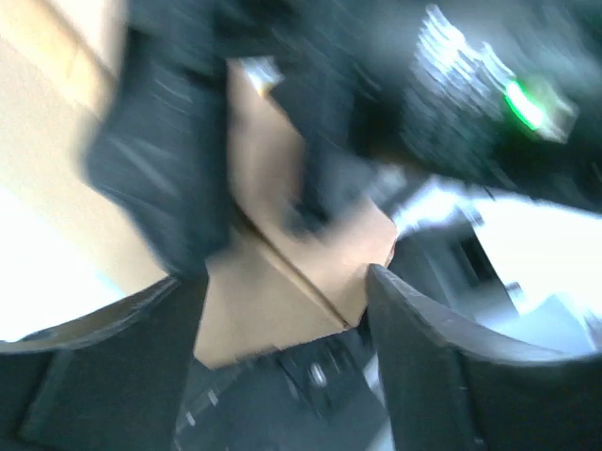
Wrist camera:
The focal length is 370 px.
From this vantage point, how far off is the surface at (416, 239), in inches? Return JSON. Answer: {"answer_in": 9.4}
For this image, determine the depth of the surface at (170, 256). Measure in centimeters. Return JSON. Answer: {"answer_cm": 9.6}
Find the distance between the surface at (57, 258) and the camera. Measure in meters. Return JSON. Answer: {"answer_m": 0.275}
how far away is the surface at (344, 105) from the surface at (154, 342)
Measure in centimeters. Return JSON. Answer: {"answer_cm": 7.6}
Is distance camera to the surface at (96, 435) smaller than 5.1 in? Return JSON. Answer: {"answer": true}
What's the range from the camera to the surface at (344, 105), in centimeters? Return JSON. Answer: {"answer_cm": 8.1}
